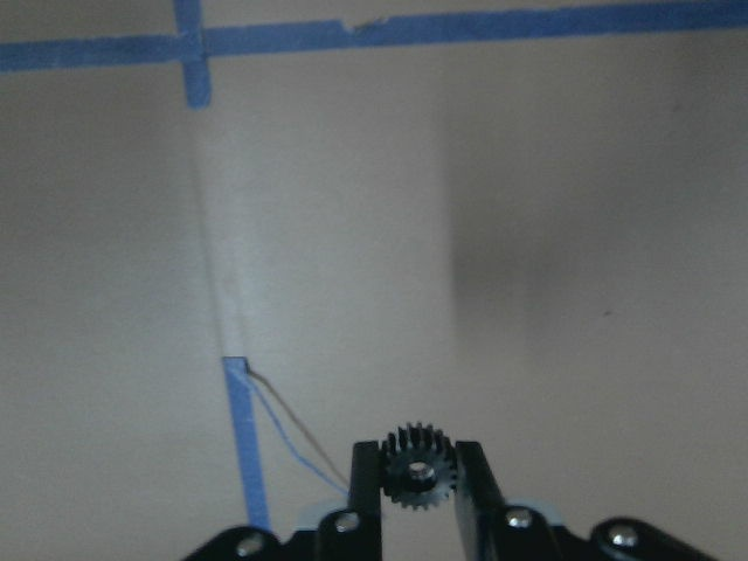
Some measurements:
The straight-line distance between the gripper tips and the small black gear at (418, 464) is 0.2 in.
